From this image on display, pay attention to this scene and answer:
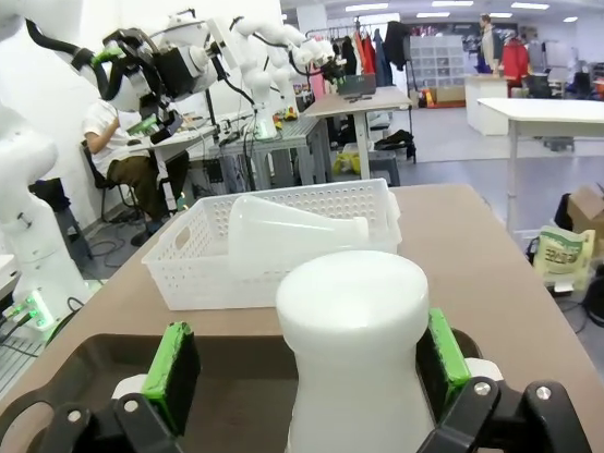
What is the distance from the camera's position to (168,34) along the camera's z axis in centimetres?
48.6

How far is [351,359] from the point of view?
0.113 meters

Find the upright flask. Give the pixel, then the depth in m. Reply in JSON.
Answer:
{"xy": [353, 322], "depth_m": 0.109}

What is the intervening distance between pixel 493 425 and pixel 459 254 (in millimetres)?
427

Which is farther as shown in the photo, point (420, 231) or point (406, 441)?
point (420, 231)

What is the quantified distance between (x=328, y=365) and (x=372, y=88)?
2.927m

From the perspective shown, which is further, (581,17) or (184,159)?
(581,17)

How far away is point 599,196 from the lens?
1.631 meters

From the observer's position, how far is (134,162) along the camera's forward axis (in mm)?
2447

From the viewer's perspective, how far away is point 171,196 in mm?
2419

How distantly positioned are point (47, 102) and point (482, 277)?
3.657 metres

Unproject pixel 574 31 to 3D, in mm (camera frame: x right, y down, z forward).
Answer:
(4286, -3110, 4626)

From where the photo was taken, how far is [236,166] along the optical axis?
92.89 inches

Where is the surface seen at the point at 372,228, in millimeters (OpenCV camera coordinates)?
(103, 2, 574)

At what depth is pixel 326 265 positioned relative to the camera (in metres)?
0.139

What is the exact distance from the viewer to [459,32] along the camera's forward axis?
17.088 feet

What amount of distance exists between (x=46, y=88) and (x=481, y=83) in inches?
200.69

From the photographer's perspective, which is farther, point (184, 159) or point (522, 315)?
point (184, 159)
